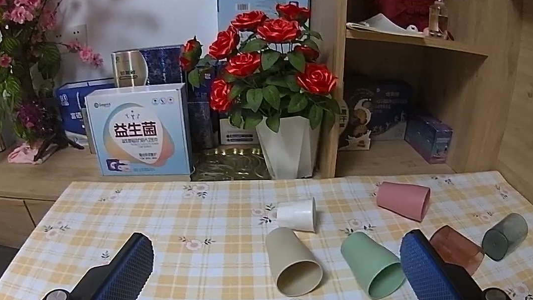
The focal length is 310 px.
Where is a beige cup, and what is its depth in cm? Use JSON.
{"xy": [297, 274], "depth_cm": 45.1}
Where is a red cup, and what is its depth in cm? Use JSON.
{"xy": [405, 200], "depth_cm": 57.2}
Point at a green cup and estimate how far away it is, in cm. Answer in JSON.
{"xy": [377, 271], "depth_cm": 38.2}
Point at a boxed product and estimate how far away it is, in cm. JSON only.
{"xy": [140, 125], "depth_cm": 73.6}
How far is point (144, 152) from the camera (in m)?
0.77
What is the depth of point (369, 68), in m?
0.98
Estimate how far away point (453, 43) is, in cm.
62.0
